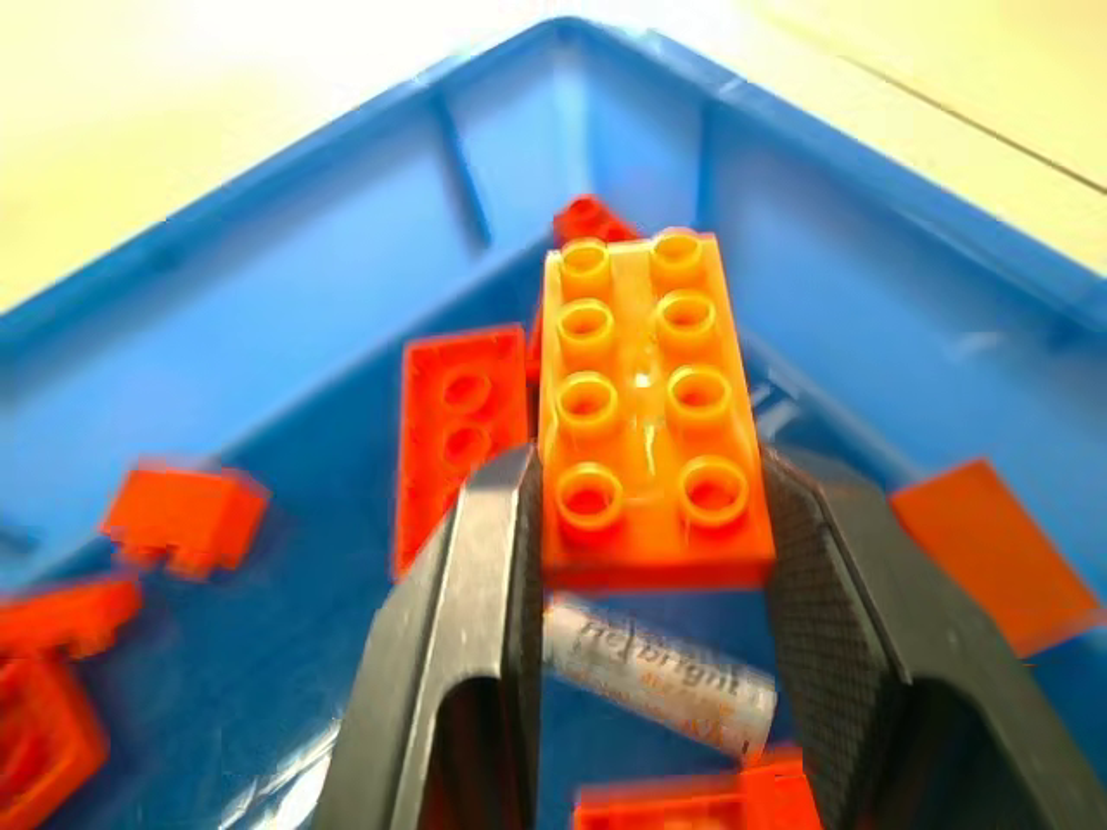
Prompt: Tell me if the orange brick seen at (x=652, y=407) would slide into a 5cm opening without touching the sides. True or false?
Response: True.

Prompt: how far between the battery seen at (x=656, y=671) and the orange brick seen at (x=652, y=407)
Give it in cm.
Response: Roughly 5.8cm.

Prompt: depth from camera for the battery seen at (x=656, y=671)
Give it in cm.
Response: Roughly 12.6cm.

